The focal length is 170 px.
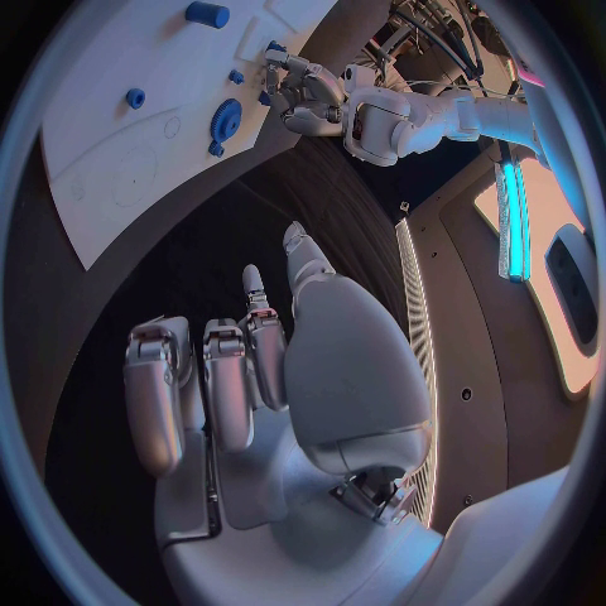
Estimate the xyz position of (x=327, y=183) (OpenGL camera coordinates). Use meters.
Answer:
(0.265, 0.857, -1.379)

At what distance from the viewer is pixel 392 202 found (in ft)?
7.927

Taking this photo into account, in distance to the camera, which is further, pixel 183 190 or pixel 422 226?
pixel 422 226

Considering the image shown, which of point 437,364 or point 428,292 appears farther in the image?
point 428,292

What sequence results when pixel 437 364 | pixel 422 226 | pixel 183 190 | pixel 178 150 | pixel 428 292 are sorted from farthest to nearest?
1. pixel 422 226
2. pixel 428 292
3. pixel 437 364
4. pixel 183 190
5. pixel 178 150

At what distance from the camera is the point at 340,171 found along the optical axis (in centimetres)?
176.3

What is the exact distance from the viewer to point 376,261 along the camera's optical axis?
4.939ft

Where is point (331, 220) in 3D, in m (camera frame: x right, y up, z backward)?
(0.244, 0.483, -1.181)

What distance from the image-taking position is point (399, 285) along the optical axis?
1.756 meters

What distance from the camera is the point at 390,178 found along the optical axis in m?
2.239

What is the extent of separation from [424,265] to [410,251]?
374 millimetres

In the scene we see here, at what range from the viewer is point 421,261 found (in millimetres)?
1866

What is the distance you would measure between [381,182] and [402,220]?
655 mm

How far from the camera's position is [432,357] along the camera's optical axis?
124.2 centimetres

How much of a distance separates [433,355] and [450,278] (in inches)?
28.33

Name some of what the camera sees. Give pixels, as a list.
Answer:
- bright cyan light strip (511,215)
- pale wall panel (540,227)

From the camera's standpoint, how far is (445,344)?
3.898ft

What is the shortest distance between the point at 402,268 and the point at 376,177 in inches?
49.72
